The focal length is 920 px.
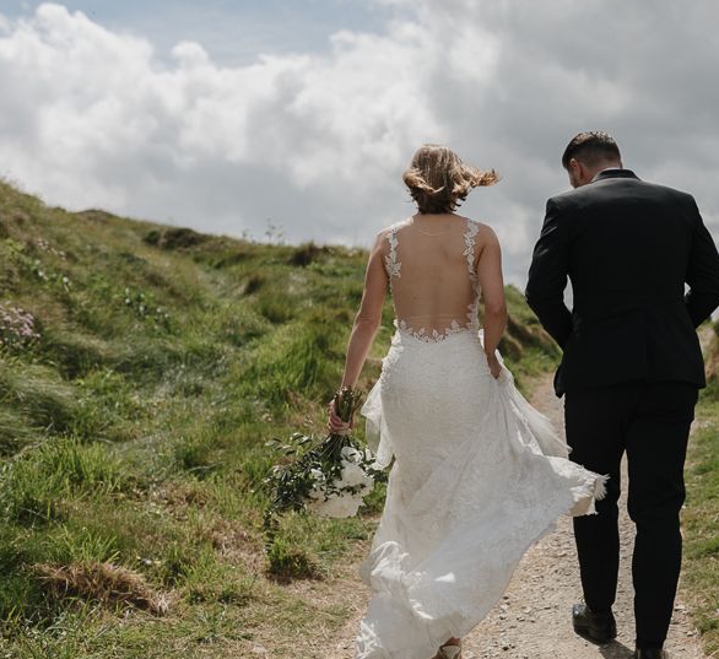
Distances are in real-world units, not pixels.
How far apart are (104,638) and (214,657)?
64 cm

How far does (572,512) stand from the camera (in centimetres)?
477

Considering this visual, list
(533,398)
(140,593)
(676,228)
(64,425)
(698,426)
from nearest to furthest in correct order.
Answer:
1. (676,228)
2. (140,593)
3. (64,425)
4. (698,426)
5. (533,398)

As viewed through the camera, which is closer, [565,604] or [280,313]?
[565,604]

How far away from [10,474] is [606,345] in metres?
4.67

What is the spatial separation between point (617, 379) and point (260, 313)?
1149 centimetres

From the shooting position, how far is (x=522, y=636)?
574 cm

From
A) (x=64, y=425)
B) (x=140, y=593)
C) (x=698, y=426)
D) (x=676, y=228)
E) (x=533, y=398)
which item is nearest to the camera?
(x=676, y=228)

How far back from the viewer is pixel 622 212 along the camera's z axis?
15.7 feet

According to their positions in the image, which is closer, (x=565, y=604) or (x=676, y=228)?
(x=676, y=228)

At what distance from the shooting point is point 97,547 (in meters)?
6.10

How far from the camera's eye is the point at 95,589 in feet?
18.8

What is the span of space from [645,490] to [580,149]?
1936 millimetres

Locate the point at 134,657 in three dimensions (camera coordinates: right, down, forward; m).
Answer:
(-1.29, 1.87, 5.23)

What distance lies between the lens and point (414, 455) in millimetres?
5053

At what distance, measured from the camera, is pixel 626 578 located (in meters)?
6.64

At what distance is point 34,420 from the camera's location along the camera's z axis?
8.47m

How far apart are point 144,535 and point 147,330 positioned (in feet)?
22.7

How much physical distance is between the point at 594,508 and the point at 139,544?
3.23m

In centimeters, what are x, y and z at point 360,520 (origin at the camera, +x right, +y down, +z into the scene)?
(1, 170, 809)

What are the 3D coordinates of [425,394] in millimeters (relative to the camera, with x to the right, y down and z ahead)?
(359, 356, 4998)

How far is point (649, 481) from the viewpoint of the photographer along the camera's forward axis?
15.6 ft

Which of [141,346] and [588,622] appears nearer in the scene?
[588,622]
